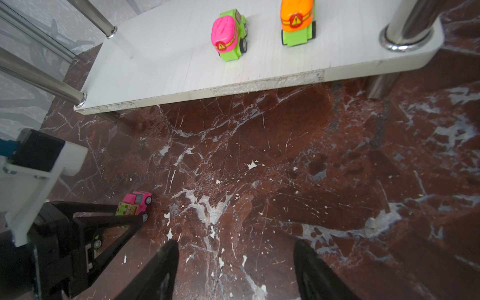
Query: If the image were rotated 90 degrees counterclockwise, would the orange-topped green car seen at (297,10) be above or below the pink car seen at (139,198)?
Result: above
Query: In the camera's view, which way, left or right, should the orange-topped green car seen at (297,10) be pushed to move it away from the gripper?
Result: right
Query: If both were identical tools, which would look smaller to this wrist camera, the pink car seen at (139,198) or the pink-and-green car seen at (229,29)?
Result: the pink car
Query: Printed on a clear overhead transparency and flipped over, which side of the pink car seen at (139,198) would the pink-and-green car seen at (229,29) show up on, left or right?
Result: left
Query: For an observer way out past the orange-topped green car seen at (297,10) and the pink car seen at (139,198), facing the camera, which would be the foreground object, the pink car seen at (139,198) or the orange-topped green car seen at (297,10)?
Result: the pink car
